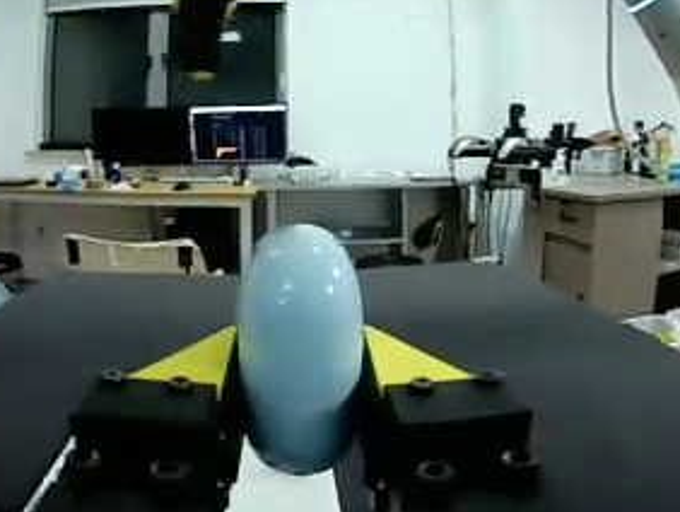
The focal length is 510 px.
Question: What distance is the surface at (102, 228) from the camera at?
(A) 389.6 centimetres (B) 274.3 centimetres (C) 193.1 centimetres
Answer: B

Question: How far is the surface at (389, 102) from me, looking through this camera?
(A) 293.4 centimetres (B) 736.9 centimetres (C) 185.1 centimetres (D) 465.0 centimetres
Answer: A

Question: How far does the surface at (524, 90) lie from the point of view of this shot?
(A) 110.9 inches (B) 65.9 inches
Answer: A

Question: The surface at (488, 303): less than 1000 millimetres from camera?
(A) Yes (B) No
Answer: A

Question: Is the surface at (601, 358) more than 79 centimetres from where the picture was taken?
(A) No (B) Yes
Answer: A

